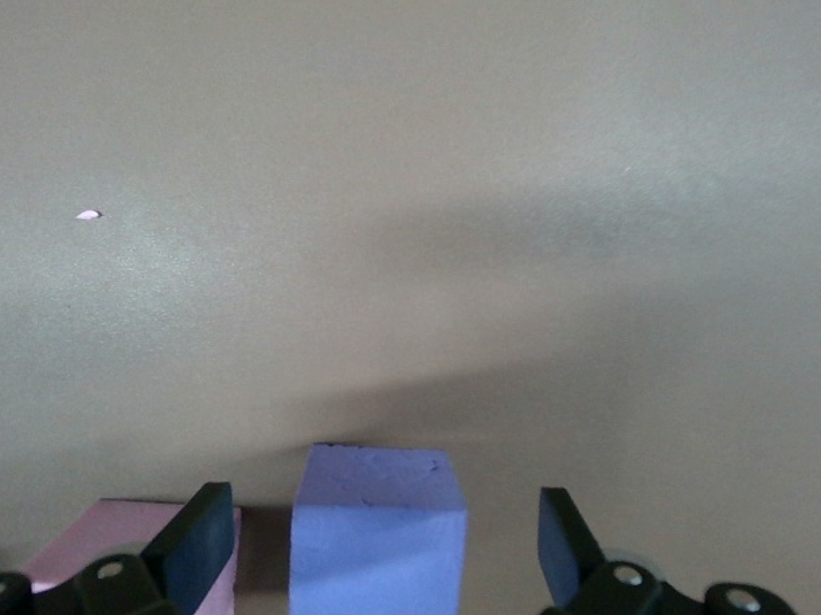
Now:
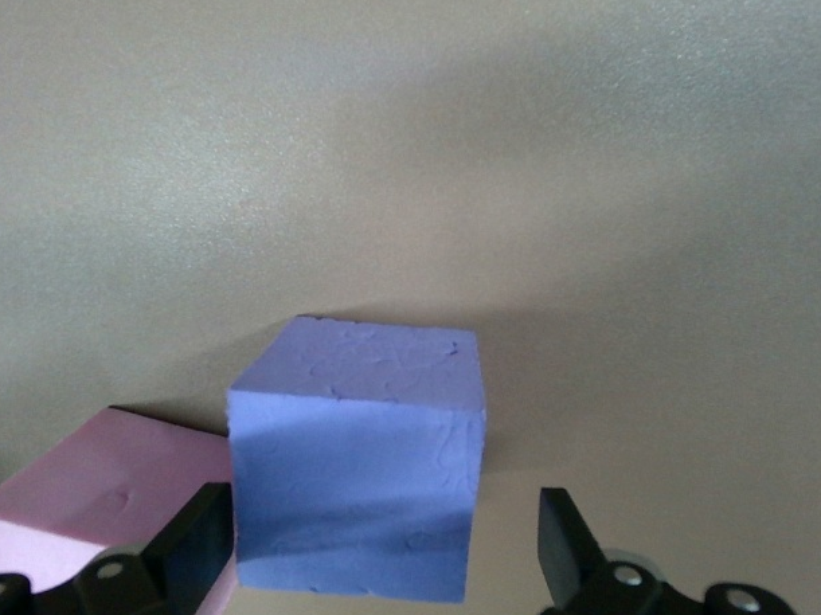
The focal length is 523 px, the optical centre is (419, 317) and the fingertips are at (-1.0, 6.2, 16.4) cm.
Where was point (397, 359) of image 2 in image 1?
[398, 475]
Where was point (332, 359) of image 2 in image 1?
[354, 477]
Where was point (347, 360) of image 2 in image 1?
[364, 477]
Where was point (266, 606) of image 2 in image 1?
out of view
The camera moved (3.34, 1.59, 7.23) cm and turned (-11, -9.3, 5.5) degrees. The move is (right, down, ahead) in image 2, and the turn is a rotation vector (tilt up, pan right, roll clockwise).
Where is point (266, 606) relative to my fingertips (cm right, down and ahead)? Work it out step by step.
In image 1: out of view, so can't triangulate
Depth ≈ 21.9 cm
Right of the camera ≈ -6.5 cm
Down from the camera ≈ 12.3 cm
Offset = (right, down, depth) − fingertips = (-6.5, 12.3, 21.9) − (-1.0, 6.2, 16.4) = (-5.5, 6.1, 5.5) cm
Between the fingers? no
